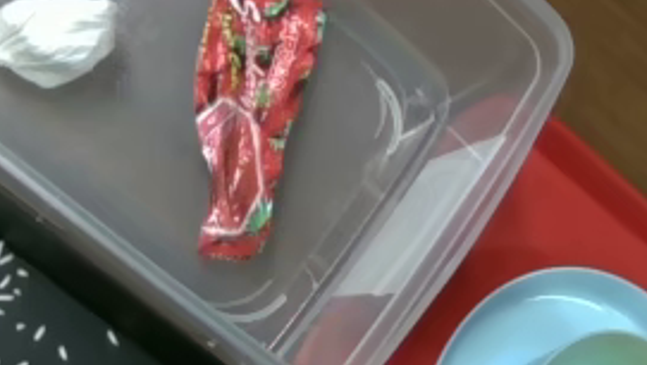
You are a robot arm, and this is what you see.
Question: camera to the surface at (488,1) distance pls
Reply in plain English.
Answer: Roughly 322 millimeters.

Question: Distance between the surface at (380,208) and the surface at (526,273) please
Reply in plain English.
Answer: About 90 millimeters.

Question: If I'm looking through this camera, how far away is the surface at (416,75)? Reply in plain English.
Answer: It's about 394 millimeters away.

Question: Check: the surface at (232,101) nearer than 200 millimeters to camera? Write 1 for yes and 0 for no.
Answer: 0

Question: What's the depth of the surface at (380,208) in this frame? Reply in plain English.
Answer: 370 millimeters or so.

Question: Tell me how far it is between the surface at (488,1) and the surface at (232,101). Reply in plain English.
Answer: 118 millimeters or so.

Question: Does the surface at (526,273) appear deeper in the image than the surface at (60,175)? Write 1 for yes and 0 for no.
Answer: 1

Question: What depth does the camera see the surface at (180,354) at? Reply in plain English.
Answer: That's 319 millimeters.

